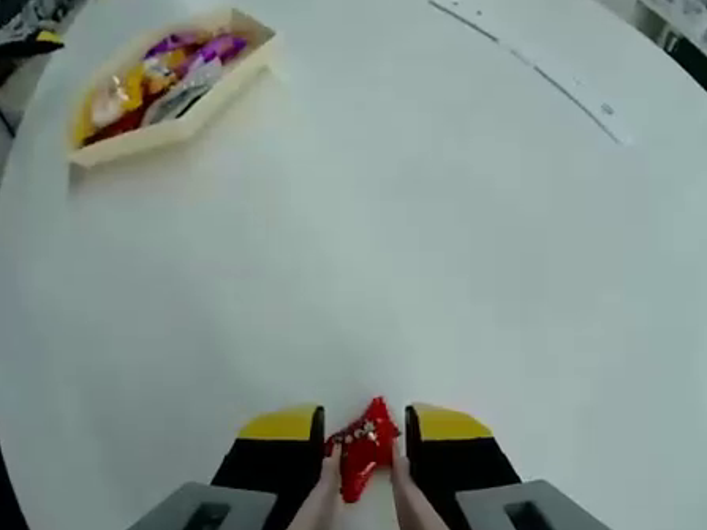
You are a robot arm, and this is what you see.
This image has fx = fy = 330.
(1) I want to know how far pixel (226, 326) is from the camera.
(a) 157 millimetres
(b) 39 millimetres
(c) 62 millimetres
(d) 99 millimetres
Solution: a
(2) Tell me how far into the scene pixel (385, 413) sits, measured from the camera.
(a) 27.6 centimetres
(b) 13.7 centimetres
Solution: b
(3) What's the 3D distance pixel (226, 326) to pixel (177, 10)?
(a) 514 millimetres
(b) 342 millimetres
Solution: a
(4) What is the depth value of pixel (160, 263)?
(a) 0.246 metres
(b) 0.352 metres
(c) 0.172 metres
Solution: c
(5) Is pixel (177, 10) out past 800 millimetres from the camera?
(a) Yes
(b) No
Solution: b
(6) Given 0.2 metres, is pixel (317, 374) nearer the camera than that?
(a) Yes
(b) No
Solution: a
